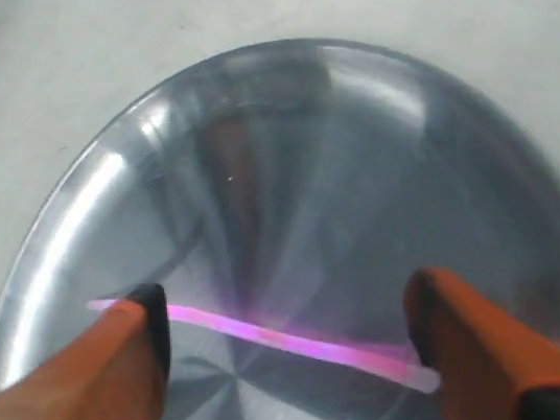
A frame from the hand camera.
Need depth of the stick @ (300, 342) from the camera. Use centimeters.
about 17.2 cm

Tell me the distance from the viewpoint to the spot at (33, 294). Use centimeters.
about 22.5 cm

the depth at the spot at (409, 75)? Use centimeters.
about 16.8 cm

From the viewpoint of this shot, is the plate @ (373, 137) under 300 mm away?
yes

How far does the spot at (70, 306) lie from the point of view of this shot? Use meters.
about 0.219 m

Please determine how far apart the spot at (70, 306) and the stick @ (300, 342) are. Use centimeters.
about 10.5 cm

